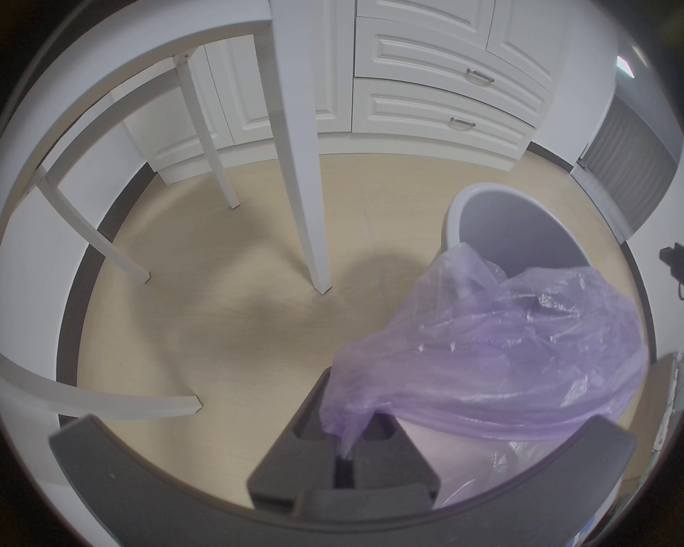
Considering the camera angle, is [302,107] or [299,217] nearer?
[302,107]

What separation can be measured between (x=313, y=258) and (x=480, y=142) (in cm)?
81.4

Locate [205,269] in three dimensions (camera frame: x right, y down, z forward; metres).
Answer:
(-0.314, -0.010, 0.365)

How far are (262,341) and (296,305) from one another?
0.09 meters

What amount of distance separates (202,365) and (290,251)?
0.949 ft

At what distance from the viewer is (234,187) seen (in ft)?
1.69

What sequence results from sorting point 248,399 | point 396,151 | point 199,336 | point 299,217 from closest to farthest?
point 299,217
point 248,399
point 199,336
point 396,151

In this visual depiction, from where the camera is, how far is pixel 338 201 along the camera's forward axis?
1.535 feet

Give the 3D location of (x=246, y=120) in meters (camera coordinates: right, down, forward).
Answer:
(-0.301, -0.483, 0.435)

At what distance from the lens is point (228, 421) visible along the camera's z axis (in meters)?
0.23

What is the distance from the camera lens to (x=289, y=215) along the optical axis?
0.44 m

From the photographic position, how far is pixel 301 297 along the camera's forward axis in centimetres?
33.7

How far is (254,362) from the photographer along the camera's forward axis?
279mm

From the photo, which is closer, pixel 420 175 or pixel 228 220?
pixel 228 220

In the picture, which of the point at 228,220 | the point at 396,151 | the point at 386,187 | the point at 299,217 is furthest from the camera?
the point at 396,151

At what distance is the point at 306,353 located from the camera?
290 millimetres

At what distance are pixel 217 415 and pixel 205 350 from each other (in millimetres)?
120

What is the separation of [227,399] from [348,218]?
451 mm

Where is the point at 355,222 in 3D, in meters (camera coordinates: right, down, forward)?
(0.032, -0.125, 0.431)

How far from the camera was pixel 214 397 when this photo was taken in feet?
0.80

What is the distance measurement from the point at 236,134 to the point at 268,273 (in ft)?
1.68

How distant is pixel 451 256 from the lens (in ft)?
0.29
